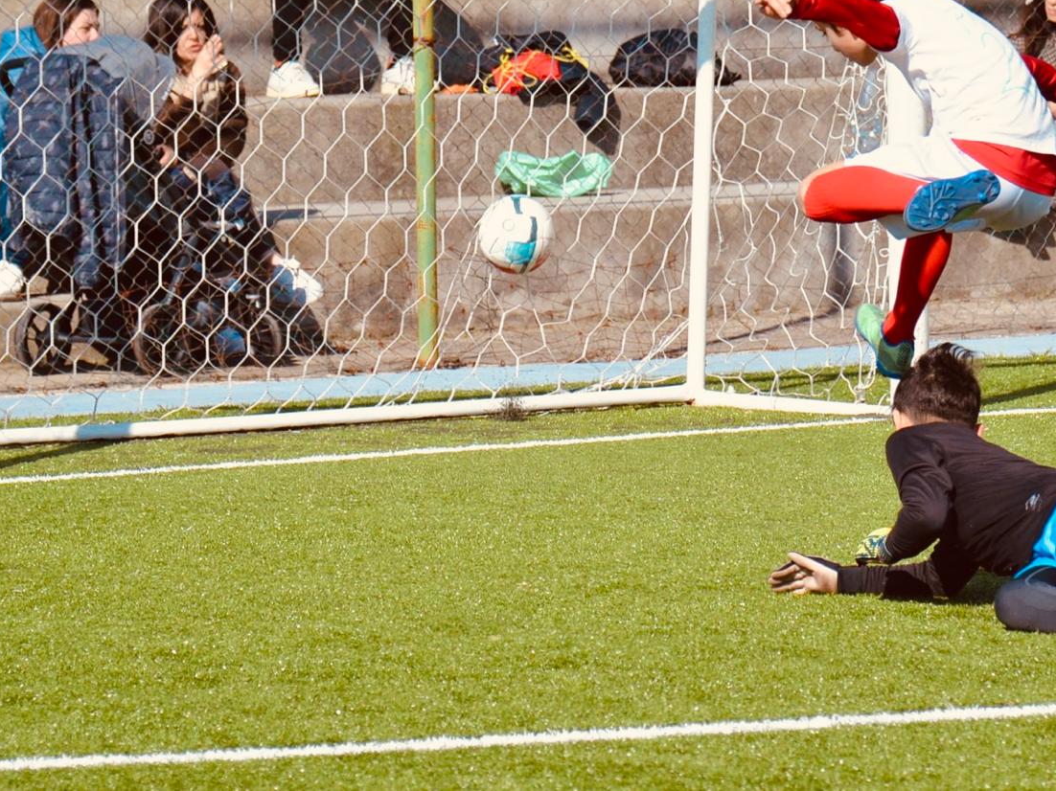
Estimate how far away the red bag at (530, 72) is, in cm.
1951.6
